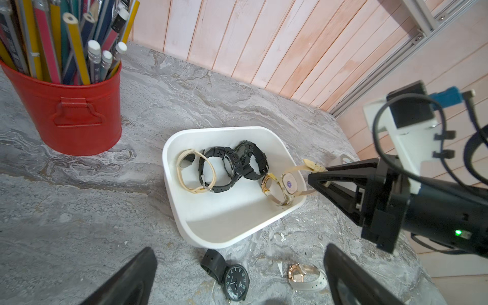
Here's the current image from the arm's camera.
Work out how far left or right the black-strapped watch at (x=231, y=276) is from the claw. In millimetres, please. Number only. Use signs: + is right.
-11

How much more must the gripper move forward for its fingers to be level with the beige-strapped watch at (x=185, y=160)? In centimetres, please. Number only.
18.8

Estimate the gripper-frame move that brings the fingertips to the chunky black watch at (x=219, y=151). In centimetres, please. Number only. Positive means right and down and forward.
-3.6, 4.4, 21.3

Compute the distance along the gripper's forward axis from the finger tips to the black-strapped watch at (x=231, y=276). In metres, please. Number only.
0.078

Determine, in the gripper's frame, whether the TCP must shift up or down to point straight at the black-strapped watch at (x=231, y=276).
down

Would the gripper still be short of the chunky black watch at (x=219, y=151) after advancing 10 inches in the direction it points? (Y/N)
N.

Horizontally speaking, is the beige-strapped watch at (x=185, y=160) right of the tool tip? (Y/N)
N.

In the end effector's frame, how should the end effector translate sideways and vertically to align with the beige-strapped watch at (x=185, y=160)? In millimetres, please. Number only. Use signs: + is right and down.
-90, 47

